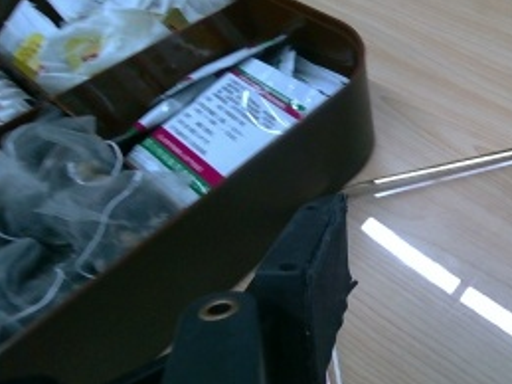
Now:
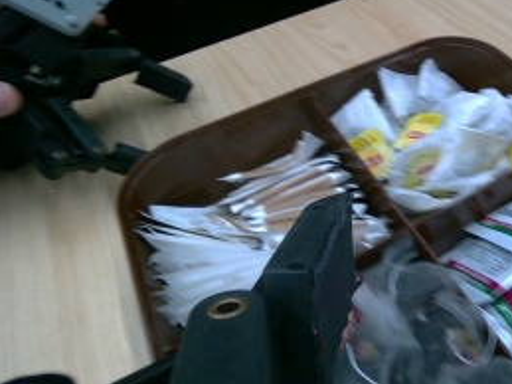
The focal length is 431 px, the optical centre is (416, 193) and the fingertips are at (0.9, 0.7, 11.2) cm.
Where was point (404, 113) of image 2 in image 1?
[74, 16]
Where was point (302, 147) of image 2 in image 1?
out of view
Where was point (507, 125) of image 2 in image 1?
[177, 5]
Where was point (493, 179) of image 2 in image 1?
[147, 46]
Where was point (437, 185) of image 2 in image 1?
[95, 65]
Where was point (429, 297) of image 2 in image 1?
[55, 145]
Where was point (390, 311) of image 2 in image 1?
[14, 170]
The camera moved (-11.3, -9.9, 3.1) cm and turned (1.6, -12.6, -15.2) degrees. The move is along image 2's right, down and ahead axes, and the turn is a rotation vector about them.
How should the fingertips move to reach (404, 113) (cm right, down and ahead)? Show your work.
Same point in image 1: (74, 16)
Lens distortion: small
With the camera's turn undone = (74, 16) rotated by (-1.6, 12.6, 15.2) degrees = (256, -11)
Parallax in x = 256 - 404 = -148 px
Pixels from centre = 256 - 416 = -160 px
Depth = (focal length * move right - pixels from centre * move ahead) / parallax = (431 * (-11.3) - (-160) * 3.1) / (-148) = (-4870.3 - (-496)) / (-148) = -4374.3 / (-148) = 29.6 cm
Right of the camera = (x - centre x) * depth / focal length = (404 - 416) * 29.6 / 431 = -0.8 cm
Down from the camera = (y - centre y) * depth / focal length = (113 - 193) * 29.6 / 431 = -5.5 cm
Offset = (right, down, depth) - fingertips = (-0.8, -5.5, 29.6) - (0.9, 0.7, 11.2) = (-1.7, -6.2, 18.4) cm
Between the fingers? no
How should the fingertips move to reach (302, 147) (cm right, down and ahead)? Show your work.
Same point in image 1: out of view, so can't triangulate
Depth ≈ 27.7 cm
Right of the camera = (x - centre x) * depth / focal length = (302 - 416) * 27.7 / 431 = -7.3 cm
Down from the camera = (y - centre y) * depth / focal length = (147 - 193) * 27.7 / 431 = -3.0 cm
Offset = (right, down, depth) - fingertips = (-7.3, -3.0, 27.7) - (0.9, 0.7, 11.2) = (-8.2, -3.7, 16.5) cm
Between the fingers? no
